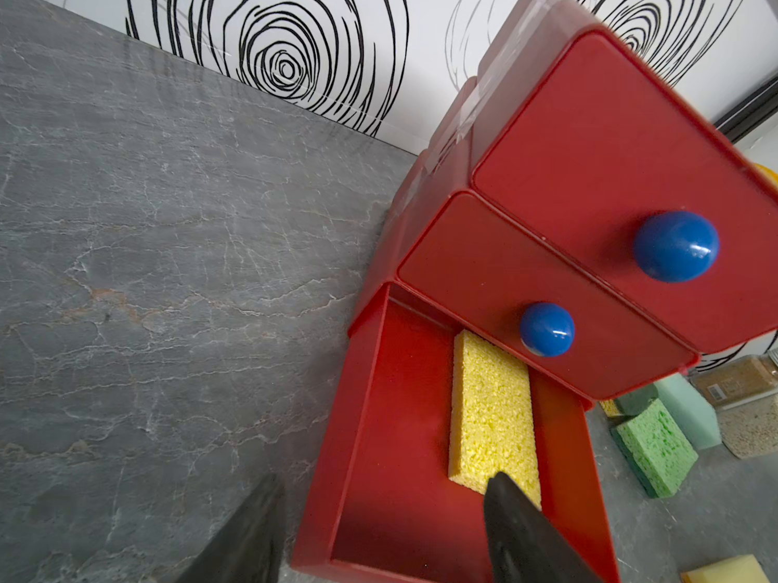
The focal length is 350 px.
In order to align with the sponge at (492,443), should the arm translate left or right?
Answer: Right, no doubt.
Distance and direction, both horizontal and vertical, from the gripper's aim to the bottom drawer at (392,536) in inches? No need to be exact.
Answer: Move the gripper 0 inches right and 5 inches down.
Guess how far the sponge at (492,443) is from the lens. In inches, please. No need to be exact.
Answer: 11 inches.
